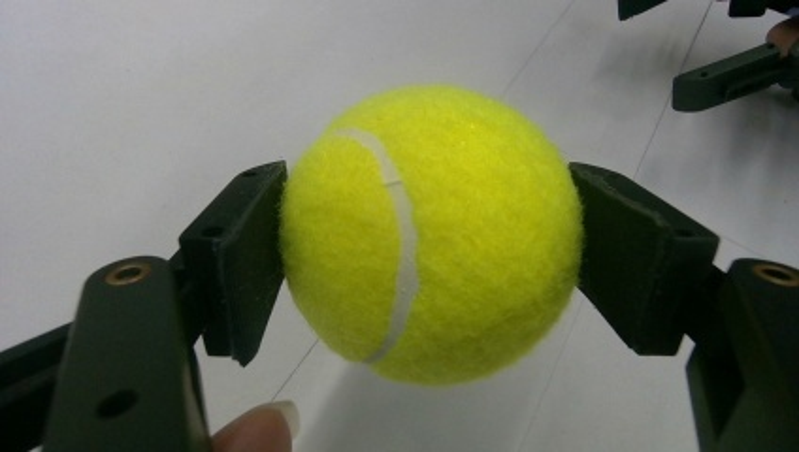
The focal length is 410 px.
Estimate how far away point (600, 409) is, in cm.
17.1
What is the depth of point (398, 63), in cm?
26.7
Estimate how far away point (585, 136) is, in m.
0.251
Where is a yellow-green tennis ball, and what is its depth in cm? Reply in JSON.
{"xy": [430, 226], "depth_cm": 8.1}
